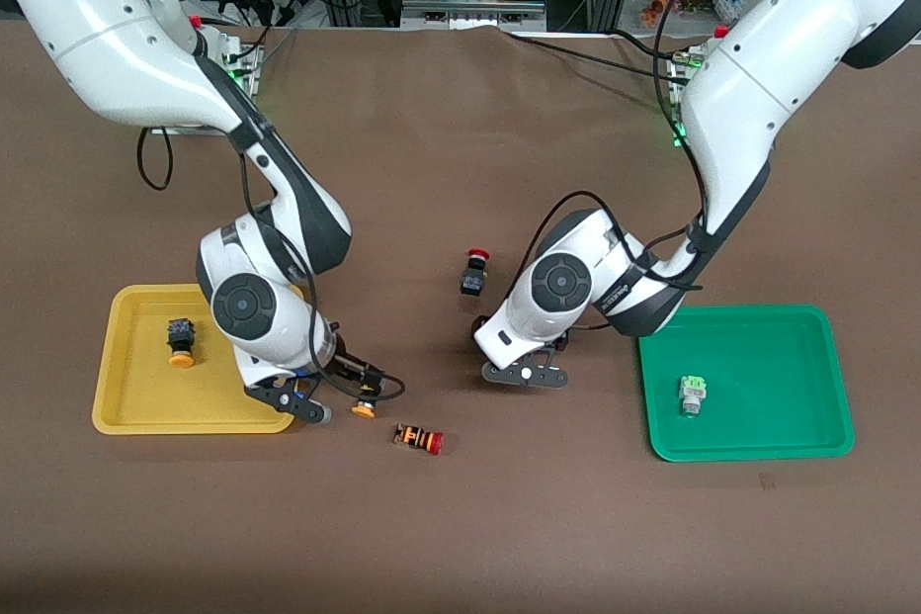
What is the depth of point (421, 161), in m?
1.218
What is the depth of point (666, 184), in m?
1.213
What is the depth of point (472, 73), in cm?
128.7
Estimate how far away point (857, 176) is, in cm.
122.6
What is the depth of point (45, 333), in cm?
112.6
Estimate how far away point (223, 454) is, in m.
1.052
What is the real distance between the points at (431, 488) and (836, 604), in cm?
64.3
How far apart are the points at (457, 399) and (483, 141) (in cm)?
50.9
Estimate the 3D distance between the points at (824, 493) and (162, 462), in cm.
107.1
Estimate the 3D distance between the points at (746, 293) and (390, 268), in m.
0.635
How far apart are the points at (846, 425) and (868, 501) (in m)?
0.124
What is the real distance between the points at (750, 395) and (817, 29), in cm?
62.3
